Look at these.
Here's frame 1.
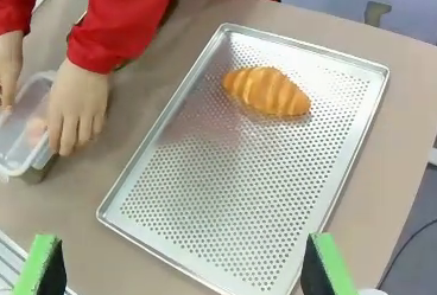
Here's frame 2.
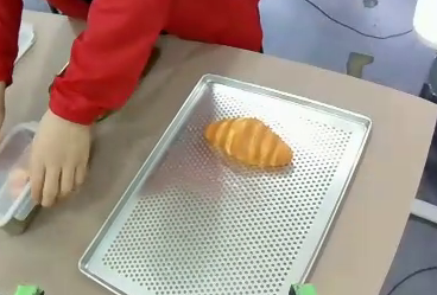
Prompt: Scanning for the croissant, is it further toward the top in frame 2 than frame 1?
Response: No.

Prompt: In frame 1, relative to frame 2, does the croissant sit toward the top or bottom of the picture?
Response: Top.

